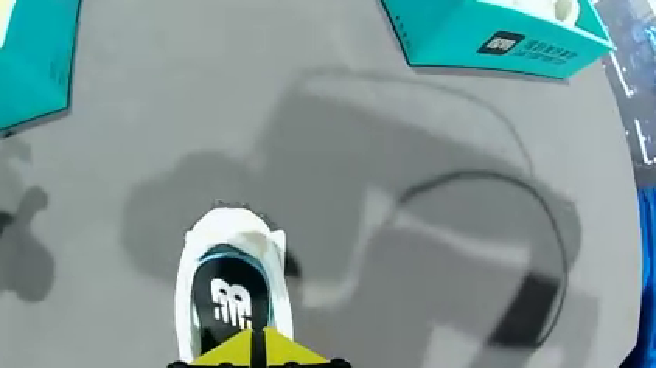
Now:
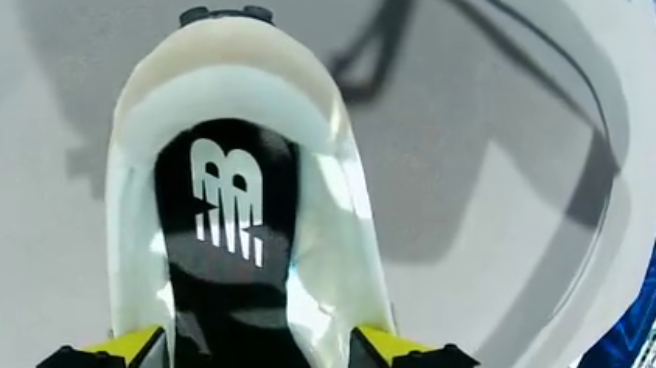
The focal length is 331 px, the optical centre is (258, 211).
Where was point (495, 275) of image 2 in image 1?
[429, 342]
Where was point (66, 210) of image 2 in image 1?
[131, 294]
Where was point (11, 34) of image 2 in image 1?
[100, 183]
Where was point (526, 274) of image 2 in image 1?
[462, 340]
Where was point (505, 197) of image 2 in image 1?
[425, 284]
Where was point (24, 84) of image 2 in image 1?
[109, 216]
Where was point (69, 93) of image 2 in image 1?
[138, 227]
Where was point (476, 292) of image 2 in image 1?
[413, 356]
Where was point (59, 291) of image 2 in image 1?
[119, 345]
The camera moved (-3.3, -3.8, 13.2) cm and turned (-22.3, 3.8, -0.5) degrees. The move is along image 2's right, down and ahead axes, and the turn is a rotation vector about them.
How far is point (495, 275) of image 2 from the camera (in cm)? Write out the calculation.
Match in image 1: (429, 342)
Lens distortion: too large to triangulate
Depth: about 22.2 cm
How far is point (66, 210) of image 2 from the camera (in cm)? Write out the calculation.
Match in image 1: (131, 294)
Lens distortion: too large to triangulate
Depth: about 17.3 cm
